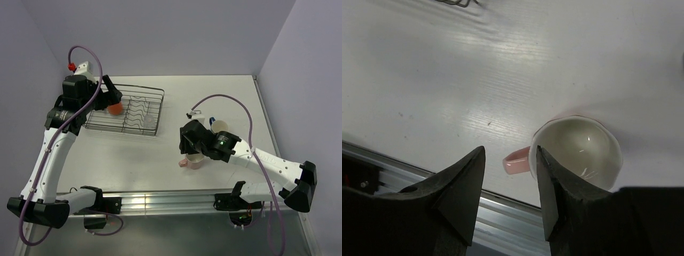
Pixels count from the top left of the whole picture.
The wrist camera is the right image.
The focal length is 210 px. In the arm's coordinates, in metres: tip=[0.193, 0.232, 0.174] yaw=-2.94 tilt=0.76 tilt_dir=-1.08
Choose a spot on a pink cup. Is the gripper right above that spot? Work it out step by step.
Pink cup: at (577, 146)
Where the gripper would land: (544, 124)
Error right in the picture ≈ 0.047 m
Error up in the picture ≈ -0.028 m
Picture right, in the arm's axes = (cos(yaw), sin(yaw)) = (cos(-2.94), sin(-2.94)) = (-0.980, -0.200)
Picture up, in the arm's axes = (-sin(yaw), cos(yaw)) = (0.200, -0.980)
Move = error right × picture right + error up × picture up = 0.047 × (-0.980, -0.200) + (-0.028) × (0.200, -0.980) = (-0.052, 0.018) m
Target = tip + move = (0.193, 0.232) + (-0.052, 0.018) = (0.141, 0.250) m
Distance to move = √((-0.052)² + 0.018²) = 0.055 m
Lined up (within 0.02 m)? 0.055 ≥ 0.02, so no
